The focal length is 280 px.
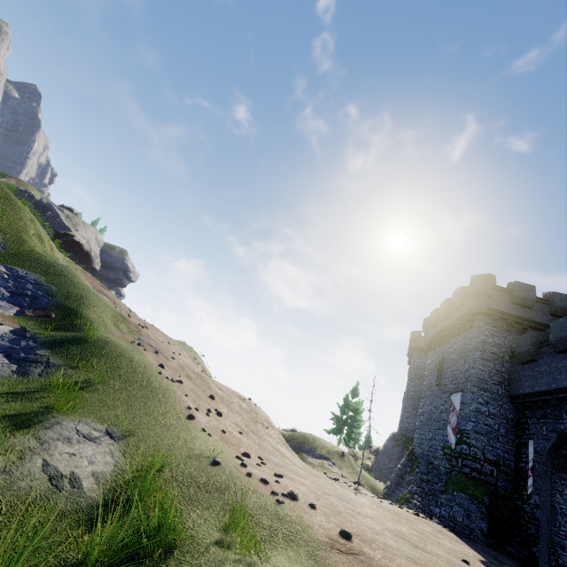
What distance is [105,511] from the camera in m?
4.84

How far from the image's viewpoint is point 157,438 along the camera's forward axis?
7.66 meters

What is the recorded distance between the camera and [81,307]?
14.5m

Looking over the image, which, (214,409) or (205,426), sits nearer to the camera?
(205,426)

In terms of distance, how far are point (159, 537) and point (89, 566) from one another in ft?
3.12

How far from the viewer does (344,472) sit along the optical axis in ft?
82.0

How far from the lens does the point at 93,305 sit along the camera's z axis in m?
15.6

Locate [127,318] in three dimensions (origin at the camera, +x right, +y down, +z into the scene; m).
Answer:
(-9.76, 2.19, 17.70)

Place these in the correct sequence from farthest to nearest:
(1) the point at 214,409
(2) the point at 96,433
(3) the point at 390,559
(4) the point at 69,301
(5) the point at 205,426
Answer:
(4) the point at 69,301 → (1) the point at 214,409 → (5) the point at 205,426 → (2) the point at 96,433 → (3) the point at 390,559

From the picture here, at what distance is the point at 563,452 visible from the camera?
14891mm

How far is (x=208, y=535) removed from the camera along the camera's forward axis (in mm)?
4867

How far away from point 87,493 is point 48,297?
12.3 metres

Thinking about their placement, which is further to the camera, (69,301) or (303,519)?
(69,301)

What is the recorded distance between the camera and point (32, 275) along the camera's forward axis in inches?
605

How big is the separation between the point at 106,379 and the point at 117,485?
16.0 feet

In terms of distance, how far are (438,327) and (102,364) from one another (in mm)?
28647

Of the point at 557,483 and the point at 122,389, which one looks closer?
the point at 122,389

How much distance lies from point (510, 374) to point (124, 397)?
23360mm

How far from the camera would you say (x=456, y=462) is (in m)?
18.3

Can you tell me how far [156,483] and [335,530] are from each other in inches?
157

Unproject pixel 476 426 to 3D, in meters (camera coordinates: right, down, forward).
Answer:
(12.44, 9.23, 18.30)

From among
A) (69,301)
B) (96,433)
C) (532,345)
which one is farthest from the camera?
(532,345)

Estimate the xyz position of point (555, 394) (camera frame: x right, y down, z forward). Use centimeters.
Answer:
(1489, 608, 1550)
